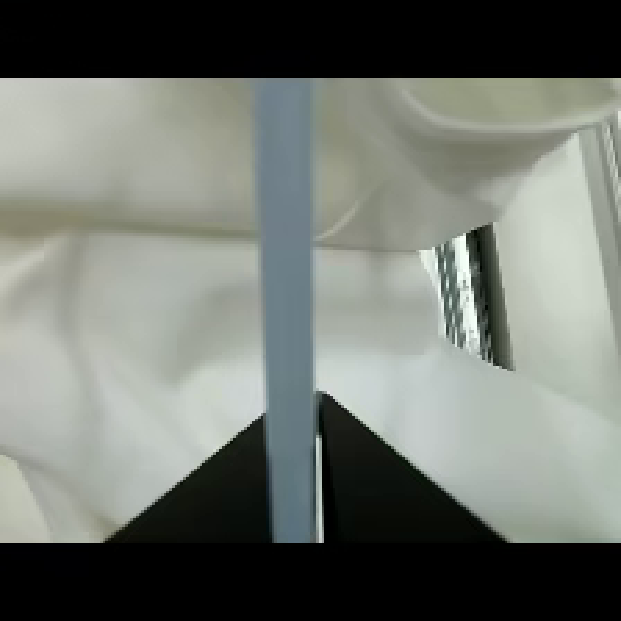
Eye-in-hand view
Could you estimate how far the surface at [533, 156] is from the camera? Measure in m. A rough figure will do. 0.34
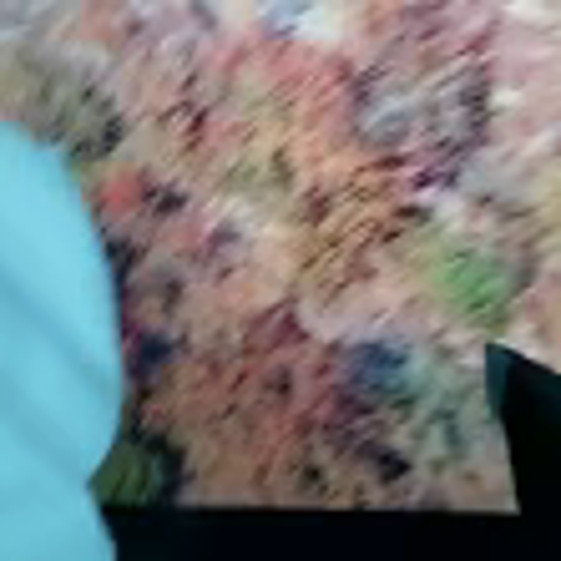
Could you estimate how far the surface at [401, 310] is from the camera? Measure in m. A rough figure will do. 0.38
